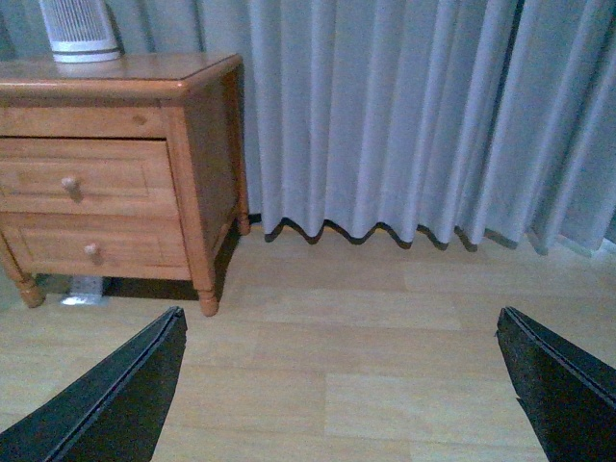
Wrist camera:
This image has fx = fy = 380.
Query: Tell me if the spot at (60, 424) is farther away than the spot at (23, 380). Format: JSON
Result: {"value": false}
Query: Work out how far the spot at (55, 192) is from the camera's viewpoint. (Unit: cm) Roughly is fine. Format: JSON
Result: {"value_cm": 68}
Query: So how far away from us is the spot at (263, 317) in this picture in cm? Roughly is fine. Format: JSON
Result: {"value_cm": 87}
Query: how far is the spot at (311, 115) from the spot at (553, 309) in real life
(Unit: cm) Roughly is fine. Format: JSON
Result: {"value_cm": 72}
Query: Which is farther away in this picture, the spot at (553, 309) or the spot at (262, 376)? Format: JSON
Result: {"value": "spot at (553, 309)"}
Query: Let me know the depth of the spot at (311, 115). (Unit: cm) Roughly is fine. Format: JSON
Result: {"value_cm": 87}
